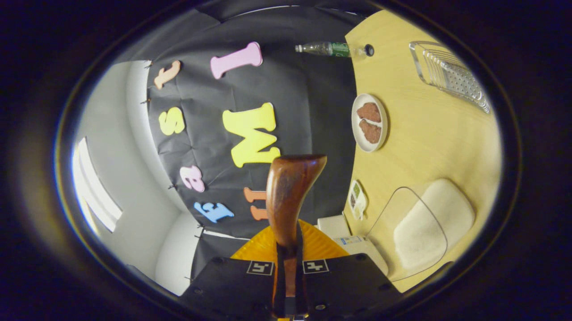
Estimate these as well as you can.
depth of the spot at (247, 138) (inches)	27.3
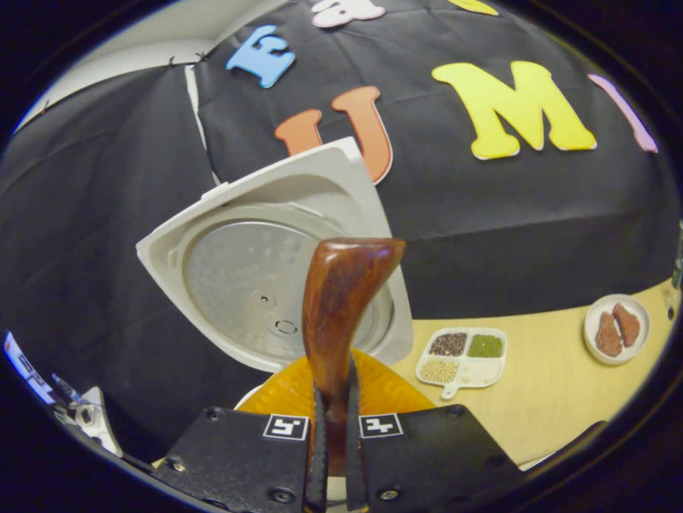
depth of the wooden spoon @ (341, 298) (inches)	3.3
